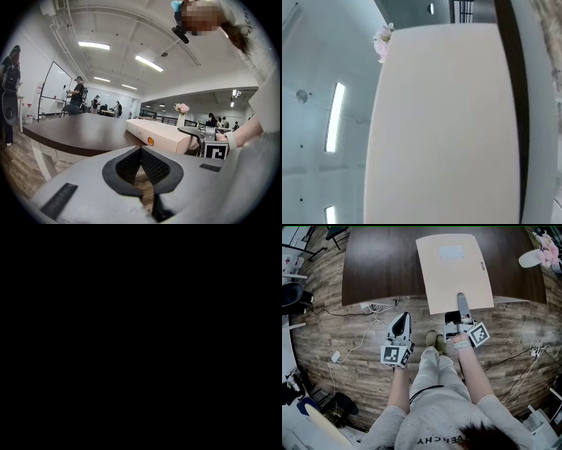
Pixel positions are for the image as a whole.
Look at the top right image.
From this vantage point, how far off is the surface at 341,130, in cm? 362.5 centimetres or so.
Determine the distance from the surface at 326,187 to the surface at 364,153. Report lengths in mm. It's about 1766 millimetres.
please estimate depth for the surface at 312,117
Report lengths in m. 2.793 metres from the camera.
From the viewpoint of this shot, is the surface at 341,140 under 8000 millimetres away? Yes
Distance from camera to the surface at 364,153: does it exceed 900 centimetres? No
